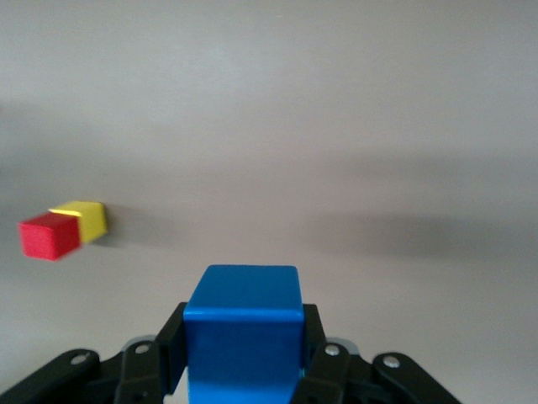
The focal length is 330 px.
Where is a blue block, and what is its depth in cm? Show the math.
Position in the image: (245, 328)
Opposite edges: (185, 334), (304, 334)
Size in pixels = 304 - 185 = 119 px
True size: about 4.9 cm
Depth = focal length * true size / size in pixels = 330 * 4.9 / 119 = 13.6 cm
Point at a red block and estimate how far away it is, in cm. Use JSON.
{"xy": [50, 236], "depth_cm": 41.0}
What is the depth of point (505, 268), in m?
0.426
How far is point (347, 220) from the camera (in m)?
0.443
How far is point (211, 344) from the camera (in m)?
0.133
